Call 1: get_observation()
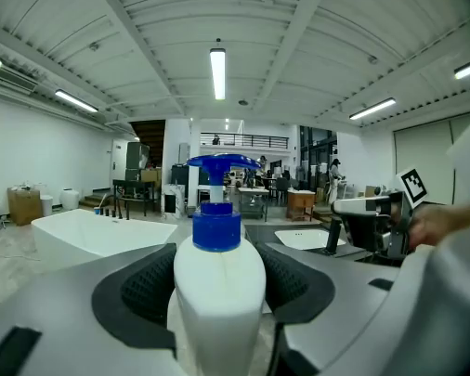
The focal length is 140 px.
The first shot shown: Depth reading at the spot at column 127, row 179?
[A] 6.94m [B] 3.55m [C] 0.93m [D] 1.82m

B

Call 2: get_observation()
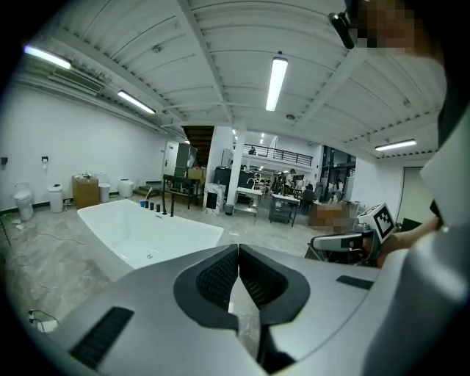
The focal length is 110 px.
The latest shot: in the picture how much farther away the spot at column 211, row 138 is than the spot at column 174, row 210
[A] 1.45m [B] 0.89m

A

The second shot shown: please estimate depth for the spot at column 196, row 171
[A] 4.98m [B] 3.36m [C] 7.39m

B

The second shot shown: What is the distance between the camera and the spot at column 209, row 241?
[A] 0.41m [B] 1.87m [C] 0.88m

C

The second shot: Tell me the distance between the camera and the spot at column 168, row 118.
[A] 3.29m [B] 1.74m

A

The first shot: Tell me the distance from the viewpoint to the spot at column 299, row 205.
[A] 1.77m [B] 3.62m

B

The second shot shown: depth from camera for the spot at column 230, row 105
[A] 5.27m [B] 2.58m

B

